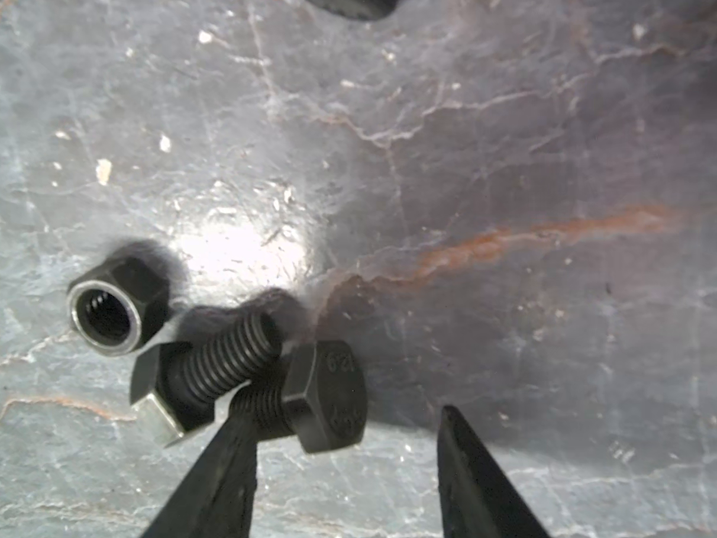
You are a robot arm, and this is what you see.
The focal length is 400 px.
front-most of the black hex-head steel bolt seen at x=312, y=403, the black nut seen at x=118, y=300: black hex-head steel bolt
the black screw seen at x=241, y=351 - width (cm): 1.2
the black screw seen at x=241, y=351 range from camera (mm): 94
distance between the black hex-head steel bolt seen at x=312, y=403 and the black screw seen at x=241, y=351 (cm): 2.1
